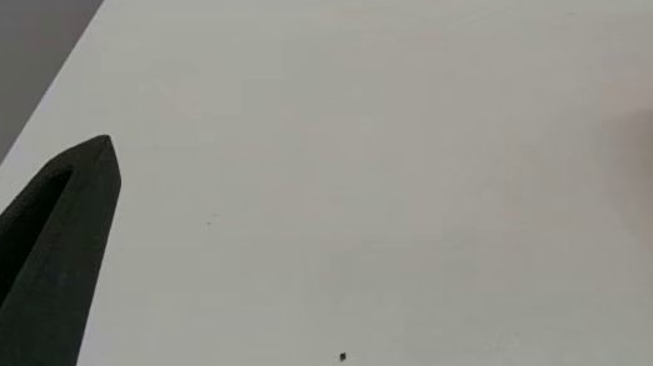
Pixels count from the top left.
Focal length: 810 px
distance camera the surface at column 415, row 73 549 mm.
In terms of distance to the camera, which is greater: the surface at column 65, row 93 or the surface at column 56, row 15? The surface at column 56, row 15.
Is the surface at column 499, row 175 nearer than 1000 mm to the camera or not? Yes.
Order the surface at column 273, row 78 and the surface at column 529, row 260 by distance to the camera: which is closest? The surface at column 529, row 260.
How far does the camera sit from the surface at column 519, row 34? 579 mm.
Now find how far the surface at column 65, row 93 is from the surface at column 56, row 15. 276 mm.
